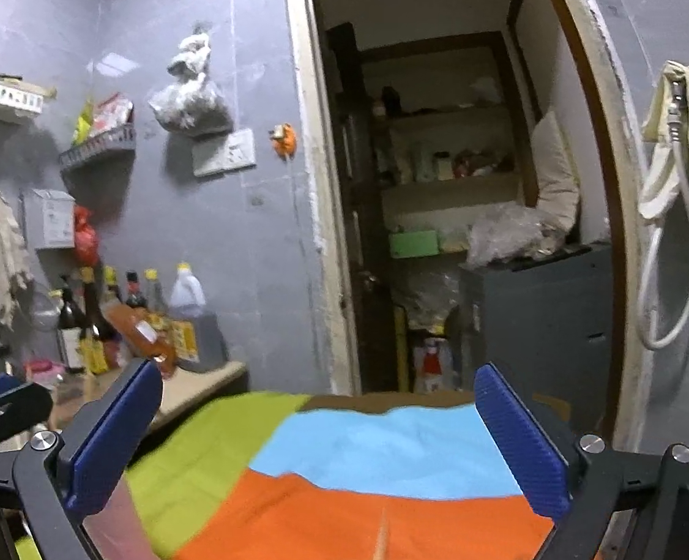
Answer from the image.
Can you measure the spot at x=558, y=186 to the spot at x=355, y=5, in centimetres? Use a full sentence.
The spot at x=558, y=186 and the spot at x=355, y=5 are 140 cm apart.
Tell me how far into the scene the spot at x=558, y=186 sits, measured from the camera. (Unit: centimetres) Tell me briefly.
The depth of the spot at x=558, y=186 is 138 cm.
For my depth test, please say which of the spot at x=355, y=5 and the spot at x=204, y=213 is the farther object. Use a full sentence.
Of the spot at x=355, y=5 and the spot at x=204, y=213, the one sitting further away is the spot at x=355, y=5.
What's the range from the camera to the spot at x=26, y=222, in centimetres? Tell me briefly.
The scene depth at the spot at x=26, y=222 is 74 cm.
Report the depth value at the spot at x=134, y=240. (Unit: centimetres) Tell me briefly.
The spot at x=134, y=240 sits 92 cm from the camera.
